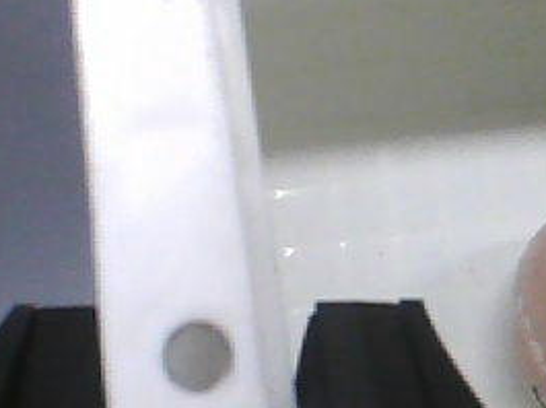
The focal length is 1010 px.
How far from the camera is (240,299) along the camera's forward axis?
0.09 meters

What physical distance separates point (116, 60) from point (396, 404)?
0.132 ft

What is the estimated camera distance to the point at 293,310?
309 millimetres

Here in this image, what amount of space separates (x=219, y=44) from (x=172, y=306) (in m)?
0.03

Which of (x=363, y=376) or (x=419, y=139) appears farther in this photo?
(x=419, y=139)

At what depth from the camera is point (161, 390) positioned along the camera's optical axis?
0.269 feet

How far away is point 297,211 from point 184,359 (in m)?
0.24

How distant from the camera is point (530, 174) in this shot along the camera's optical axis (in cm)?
33.7

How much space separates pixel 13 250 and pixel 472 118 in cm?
77.9

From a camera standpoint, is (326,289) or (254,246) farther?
(326,289)

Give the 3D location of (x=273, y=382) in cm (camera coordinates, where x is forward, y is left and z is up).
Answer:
(8.4, 0.0, -1.4)

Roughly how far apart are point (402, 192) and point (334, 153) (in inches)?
0.99

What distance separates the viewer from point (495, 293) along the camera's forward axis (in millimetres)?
316

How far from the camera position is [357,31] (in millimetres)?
339

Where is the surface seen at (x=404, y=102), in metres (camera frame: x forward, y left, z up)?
(0.339, -0.044, 0.034)

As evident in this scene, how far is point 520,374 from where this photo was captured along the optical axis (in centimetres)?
30.0

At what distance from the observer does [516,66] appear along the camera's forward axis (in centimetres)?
34.7

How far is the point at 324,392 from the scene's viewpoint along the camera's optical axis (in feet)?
0.31

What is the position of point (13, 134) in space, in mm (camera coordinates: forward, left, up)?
(1118, 289, 76)

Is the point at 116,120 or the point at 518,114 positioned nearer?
the point at 116,120
